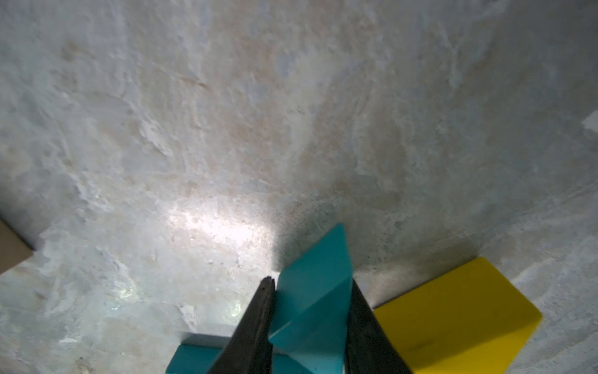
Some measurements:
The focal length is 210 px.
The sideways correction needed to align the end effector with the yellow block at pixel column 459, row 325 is 6.0 centimeters to the right.
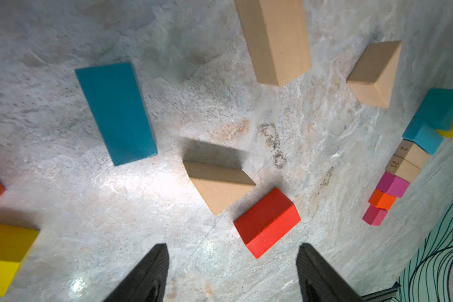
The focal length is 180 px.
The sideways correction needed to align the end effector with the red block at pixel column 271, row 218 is 3.8 centimeters to the right.
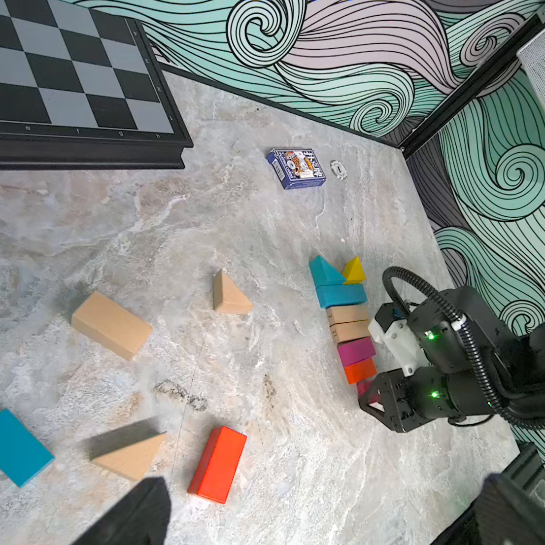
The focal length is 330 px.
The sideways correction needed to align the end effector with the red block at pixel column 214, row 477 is 9.8 centimeters to the left.
